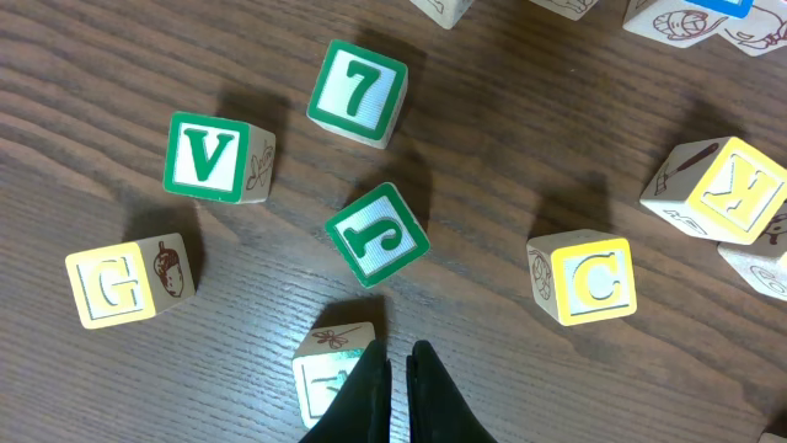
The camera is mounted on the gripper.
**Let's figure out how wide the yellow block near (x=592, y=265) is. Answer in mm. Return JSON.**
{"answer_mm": 29}

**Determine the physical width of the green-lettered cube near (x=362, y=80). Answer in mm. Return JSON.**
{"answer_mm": 32}

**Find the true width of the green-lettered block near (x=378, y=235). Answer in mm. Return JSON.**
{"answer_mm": 29}

